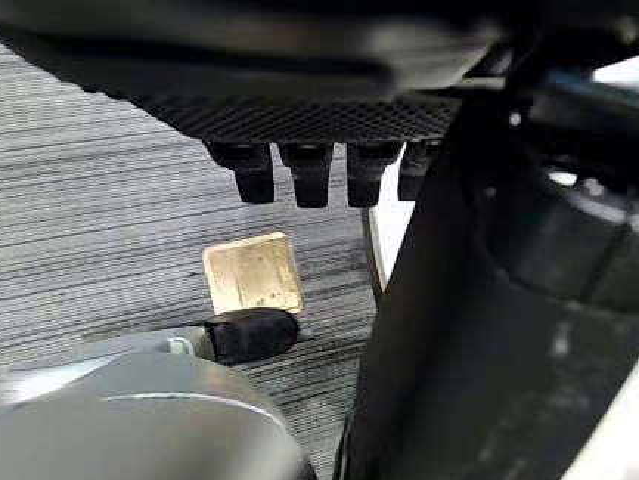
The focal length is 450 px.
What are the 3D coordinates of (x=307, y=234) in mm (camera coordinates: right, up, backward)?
(-15, 6, -634)

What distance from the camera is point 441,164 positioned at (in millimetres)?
61

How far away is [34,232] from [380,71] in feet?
2.155

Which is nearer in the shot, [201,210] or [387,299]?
[387,299]

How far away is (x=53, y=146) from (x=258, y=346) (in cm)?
37.9

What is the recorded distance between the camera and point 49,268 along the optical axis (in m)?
0.588

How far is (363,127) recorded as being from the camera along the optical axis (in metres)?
0.080

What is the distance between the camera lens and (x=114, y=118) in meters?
0.640

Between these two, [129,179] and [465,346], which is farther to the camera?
[129,179]

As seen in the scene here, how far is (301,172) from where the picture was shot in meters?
0.150

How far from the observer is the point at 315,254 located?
0.629 metres

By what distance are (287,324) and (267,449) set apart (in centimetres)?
51.5

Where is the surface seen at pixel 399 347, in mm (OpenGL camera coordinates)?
(12, -16, -64)

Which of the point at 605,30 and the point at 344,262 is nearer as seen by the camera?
the point at 605,30

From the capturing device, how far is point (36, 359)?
56.5cm

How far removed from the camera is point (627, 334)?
0.048 metres

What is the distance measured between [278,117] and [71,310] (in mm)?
596

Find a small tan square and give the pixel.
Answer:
(250,275)
